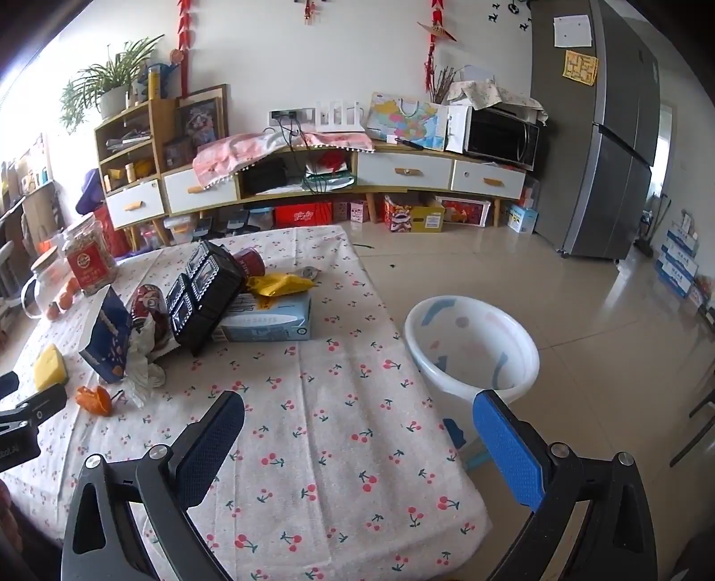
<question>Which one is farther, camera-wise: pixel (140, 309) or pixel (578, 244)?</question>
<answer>pixel (578, 244)</answer>
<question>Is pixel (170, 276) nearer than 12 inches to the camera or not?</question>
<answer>no</answer>
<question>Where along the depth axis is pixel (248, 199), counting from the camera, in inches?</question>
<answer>44.1 inches</answer>
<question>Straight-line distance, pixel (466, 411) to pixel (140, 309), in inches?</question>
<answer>16.6 inches</answer>
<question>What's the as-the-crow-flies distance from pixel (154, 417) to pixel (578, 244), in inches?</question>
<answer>70.3 inches</answer>
